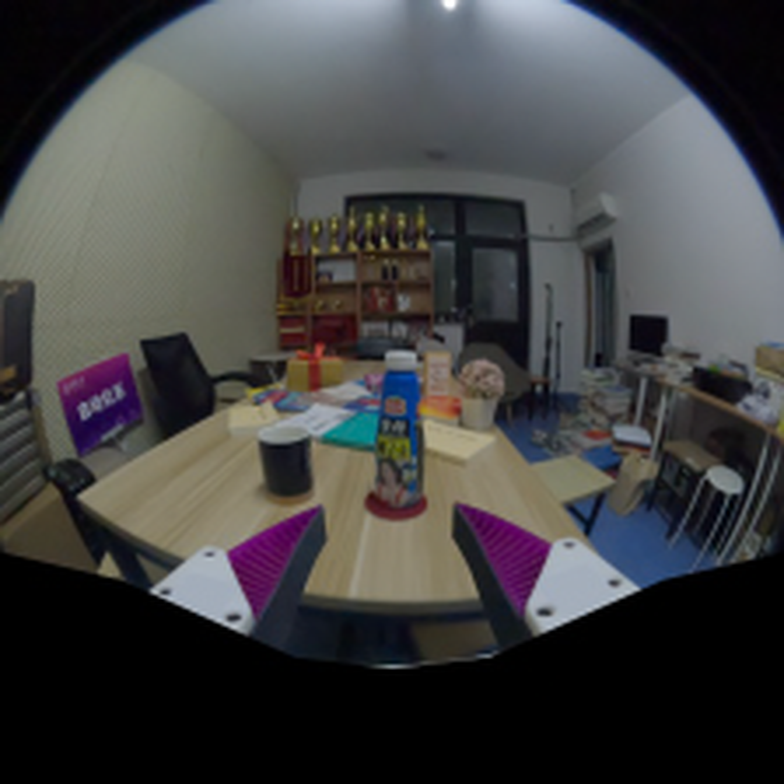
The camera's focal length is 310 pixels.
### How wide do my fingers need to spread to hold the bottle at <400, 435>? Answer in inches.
2.1 in, roughly.

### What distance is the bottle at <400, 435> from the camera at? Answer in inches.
I'd say 15.3 in.

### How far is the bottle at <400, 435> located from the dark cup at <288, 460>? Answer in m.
It comes to 0.161 m.

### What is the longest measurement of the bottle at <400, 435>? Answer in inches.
Around 8.5 in, longest side.

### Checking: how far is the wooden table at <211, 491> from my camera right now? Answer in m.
Around 0.417 m.

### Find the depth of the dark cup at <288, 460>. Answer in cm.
Roughly 40.2 cm from the viewpoint.

